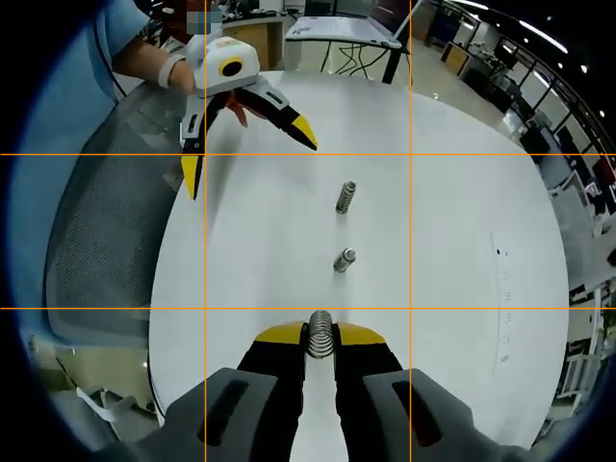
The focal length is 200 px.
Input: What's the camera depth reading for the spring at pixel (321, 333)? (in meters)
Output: 0.106
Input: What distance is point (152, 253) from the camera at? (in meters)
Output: 0.250
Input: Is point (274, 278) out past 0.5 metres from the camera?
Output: no
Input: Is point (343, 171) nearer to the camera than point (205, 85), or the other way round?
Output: point (205, 85)
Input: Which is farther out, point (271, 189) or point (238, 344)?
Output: point (271, 189)
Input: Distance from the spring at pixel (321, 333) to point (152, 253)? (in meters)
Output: 0.304
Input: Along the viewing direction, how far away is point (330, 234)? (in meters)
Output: 0.263
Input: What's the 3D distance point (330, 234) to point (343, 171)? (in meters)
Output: 0.106
